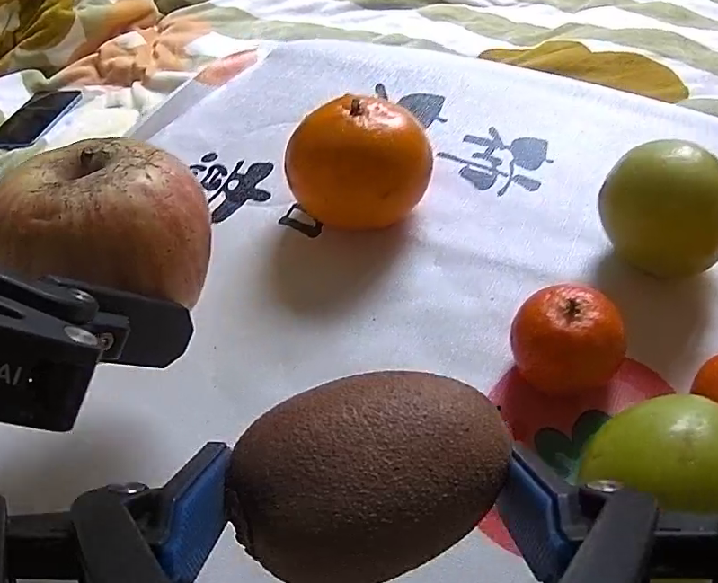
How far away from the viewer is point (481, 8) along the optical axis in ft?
2.858

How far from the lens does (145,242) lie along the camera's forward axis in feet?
0.543

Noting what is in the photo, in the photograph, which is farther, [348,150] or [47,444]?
[348,150]

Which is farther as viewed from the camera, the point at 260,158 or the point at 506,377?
the point at 260,158

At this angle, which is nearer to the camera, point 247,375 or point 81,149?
point 81,149

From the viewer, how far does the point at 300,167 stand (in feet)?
0.865

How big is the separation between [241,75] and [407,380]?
308mm

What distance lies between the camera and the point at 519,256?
10.39 inches

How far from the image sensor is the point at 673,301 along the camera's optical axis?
239 millimetres

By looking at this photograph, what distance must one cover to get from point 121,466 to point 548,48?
712 mm

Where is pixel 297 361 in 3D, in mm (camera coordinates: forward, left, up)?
(237, 22, -25)

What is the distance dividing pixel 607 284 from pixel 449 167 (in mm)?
97

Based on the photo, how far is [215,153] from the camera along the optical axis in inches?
13.15

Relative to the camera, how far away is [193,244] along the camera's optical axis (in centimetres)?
17.9

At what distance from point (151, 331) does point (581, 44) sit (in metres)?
0.730

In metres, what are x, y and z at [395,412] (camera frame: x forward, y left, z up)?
(0.123, -0.007, -0.022)

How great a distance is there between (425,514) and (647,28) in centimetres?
82.7

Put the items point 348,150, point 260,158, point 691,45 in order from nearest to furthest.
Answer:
1. point 348,150
2. point 260,158
3. point 691,45

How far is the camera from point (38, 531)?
8.1cm

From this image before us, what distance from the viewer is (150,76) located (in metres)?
0.810

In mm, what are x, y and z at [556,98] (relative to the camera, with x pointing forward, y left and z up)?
(345, -108, 106)

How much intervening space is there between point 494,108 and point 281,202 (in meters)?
0.128

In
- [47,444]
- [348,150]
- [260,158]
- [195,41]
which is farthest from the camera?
[195,41]
